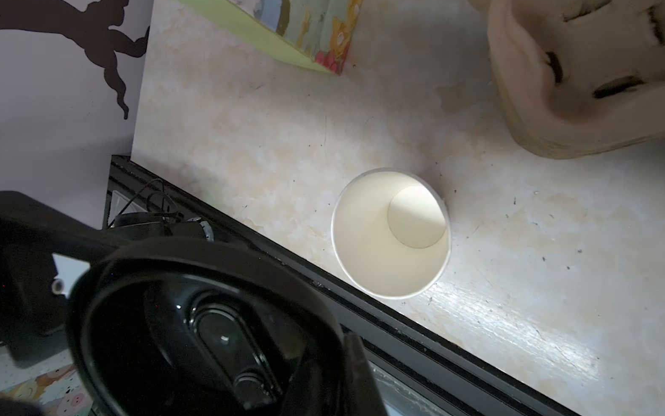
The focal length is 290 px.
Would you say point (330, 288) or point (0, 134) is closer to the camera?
point (330, 288)

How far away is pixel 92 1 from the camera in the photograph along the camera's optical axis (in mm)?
477

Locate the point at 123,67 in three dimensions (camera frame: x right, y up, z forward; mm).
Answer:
(-415, 262, 550)

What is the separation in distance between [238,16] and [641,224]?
342 mm

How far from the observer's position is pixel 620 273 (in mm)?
230

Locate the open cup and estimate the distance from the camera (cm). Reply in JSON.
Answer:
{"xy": [391, 233], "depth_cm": 31.3}

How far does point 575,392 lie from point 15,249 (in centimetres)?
37.8

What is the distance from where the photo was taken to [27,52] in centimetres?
43.8

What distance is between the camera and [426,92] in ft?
0.94

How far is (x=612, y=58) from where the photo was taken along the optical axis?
15.9 centimetres

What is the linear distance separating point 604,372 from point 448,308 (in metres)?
0.12

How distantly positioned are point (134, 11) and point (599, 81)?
0.72 meters

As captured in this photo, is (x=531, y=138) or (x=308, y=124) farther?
(x=308, y=124)

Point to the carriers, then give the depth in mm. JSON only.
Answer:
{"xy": [620, 57], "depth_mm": 157}

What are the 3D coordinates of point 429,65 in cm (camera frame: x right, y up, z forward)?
(9.9, 13.7, 28.3)

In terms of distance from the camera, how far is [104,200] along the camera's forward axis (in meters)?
0.61

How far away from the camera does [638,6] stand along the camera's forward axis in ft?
0.49

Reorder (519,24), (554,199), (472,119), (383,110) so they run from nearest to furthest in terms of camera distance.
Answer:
(519,24) → (554,199) → (472,119) → (383,110)

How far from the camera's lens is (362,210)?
0.26 meters
